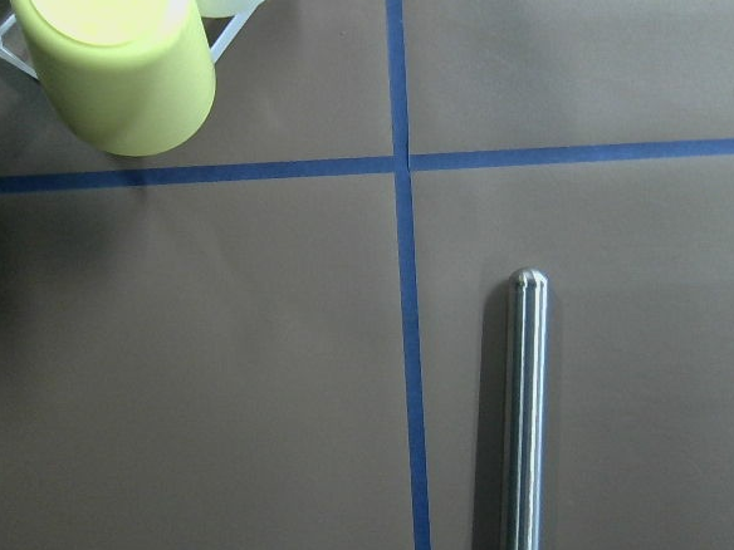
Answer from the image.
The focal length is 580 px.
Input: What's the depth of the spot at pixel <113, 150> in this frame in centimeters?
Output: 25.5
Input: What's the distance from my viewpoint to the spot at pixel <388, 265> in centimeters?
Output: 35.0
Input: How far from the spot at pixel <503, 74> is the spot at pixel <590, 543> in centimeters?
Output: 29.0
Input: In the actual world, the spot at pixel <388, 265> is how far from the spot at pixel <113, 150> in centimeters?
Output: 16.4
Input: The spot at pixel <542, 536> from the spot at pixel <50, 548>, distance in centimeters?
Output: 29.8
Input: In this picture, how far from the camera is the spot at pixel <563, 29> in centimeters?
Output: 35.2
Input: the depth at the spot at pixel <50, 548> in centimeters?
Output: 34.5
